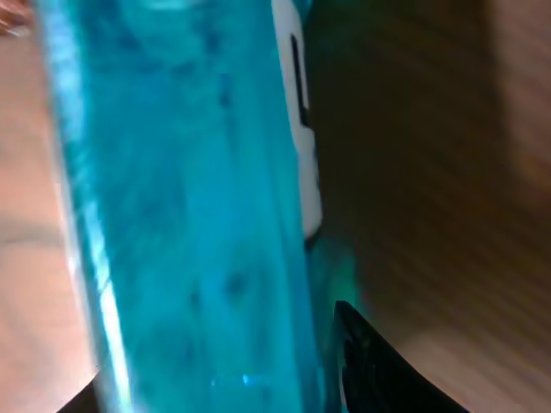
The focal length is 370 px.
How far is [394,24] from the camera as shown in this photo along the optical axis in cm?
8.7

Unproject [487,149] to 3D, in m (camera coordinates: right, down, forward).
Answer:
(0.048, -0.013, 0.089)

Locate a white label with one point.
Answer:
(305, 149)

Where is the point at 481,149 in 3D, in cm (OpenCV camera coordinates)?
(4.7, -1.3, 9.0)

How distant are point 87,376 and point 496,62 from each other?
0.529 feet

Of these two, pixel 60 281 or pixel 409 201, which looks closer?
pixel 409 201

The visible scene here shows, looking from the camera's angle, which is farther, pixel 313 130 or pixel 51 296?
pixel 51 296

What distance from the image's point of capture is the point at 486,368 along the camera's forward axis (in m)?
0.10

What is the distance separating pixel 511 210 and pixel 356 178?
3.6 centimetres

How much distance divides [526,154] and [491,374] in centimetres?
5.8

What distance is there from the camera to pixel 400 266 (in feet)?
0.33

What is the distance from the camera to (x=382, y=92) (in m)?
0.09

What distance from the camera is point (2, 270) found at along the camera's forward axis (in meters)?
0.13

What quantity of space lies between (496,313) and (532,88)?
0.177 ft

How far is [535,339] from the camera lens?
9.8cm

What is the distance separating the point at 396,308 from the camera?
10.3 cm

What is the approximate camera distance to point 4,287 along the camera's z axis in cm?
13.3

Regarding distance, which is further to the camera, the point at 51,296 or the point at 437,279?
the point at 51,296

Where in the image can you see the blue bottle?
(187,207)
